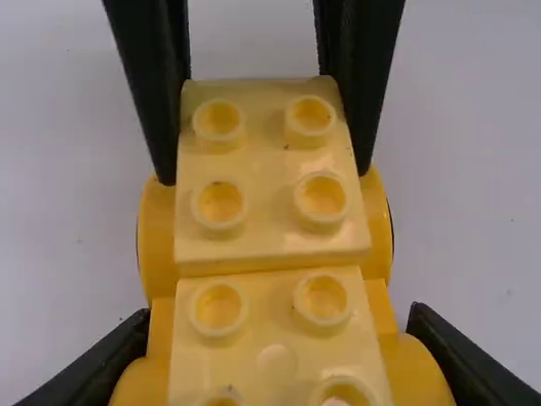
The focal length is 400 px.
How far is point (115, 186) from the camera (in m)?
0.14
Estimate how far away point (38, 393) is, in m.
0.06
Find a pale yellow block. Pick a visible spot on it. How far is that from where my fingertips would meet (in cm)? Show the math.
Where the fingertips would meet: at (281, 328), depth ≈ 9.5 cm
Pale yellow block: at (254, 356), depth ≈ 6.0 cm
Ahead = object depth - fingertip depth = 6.0 - 9.5 = -3.5 cm
Right of the fingertips ≈ -0.4 cm
Down from the fingertips ≈ -0.8 cm
Straight-line distance = √(ahead² + right² + down²) = √((-3.5)² + (-0.4)² + (-0.8)²) = 3.6 cm
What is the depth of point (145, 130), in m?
0.07
